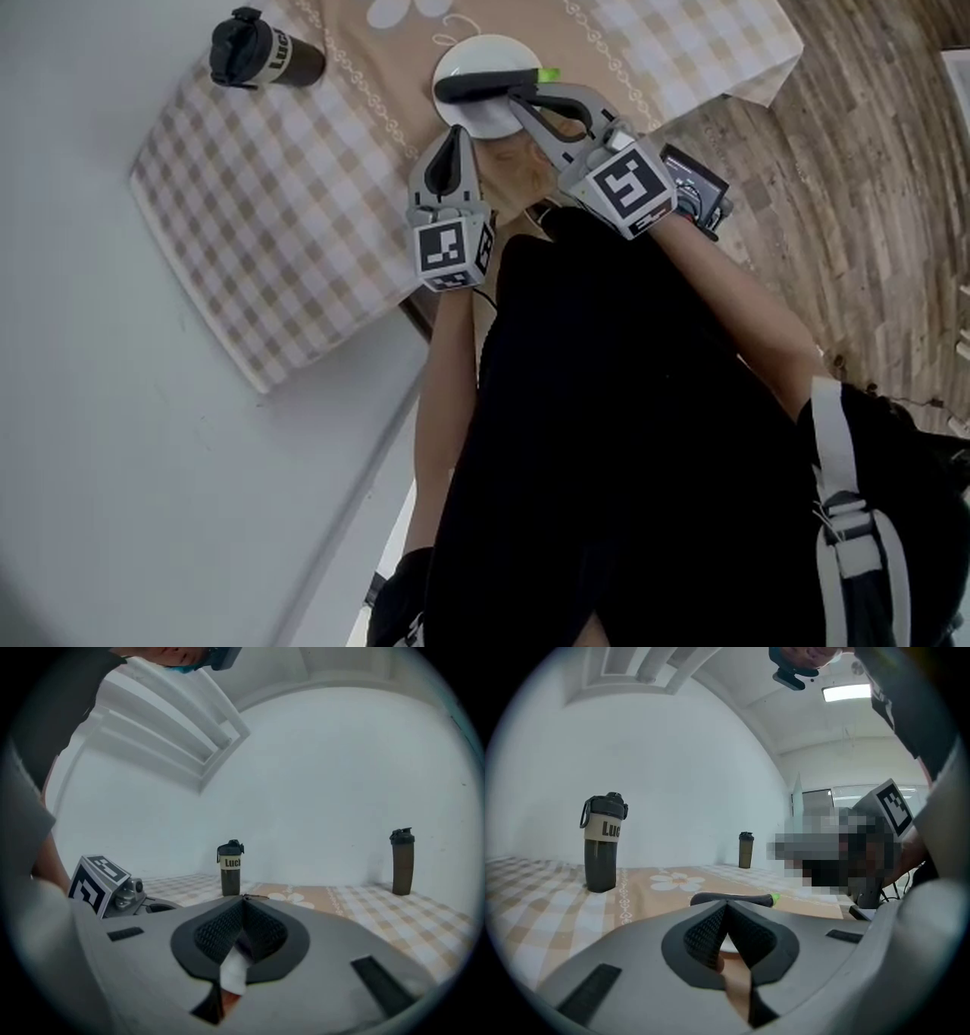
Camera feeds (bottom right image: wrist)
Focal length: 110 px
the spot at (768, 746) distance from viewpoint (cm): 191
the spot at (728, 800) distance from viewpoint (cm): 80
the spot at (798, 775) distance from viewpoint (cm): 153
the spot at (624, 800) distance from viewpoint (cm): 35
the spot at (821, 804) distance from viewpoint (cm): 202
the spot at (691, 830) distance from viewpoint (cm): 59
